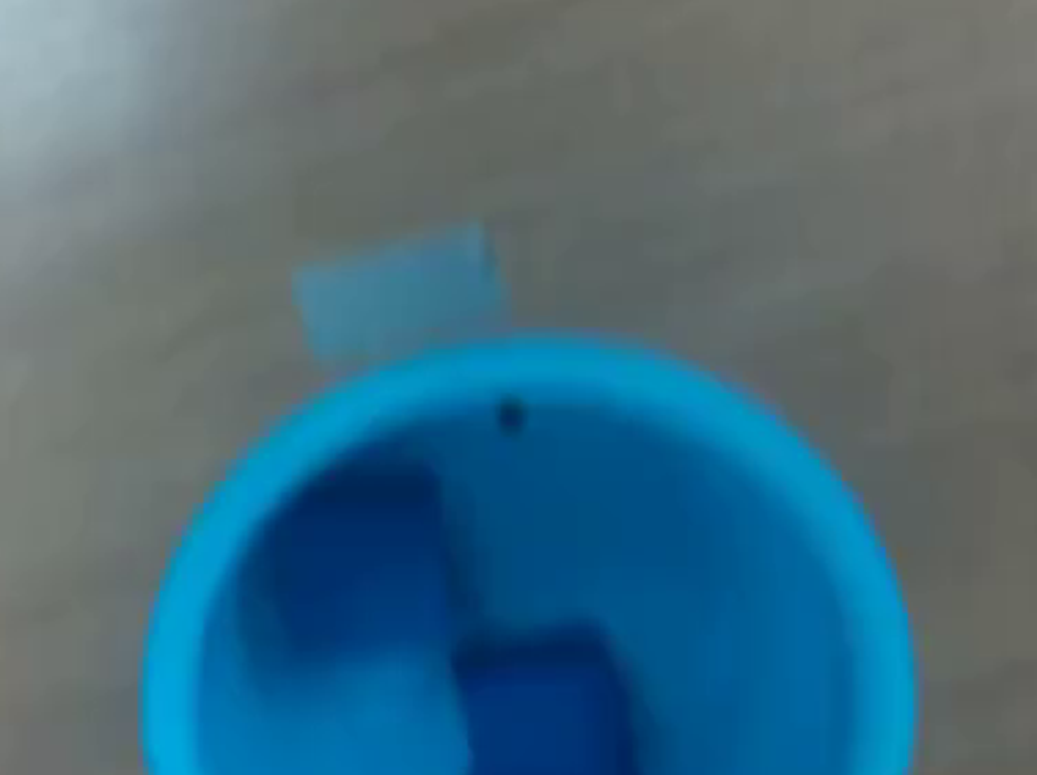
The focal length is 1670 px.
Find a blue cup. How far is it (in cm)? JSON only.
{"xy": [625, 501], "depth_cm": 27.7}
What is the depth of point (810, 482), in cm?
21.1
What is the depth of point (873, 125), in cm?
27.6
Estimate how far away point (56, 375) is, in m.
0.288
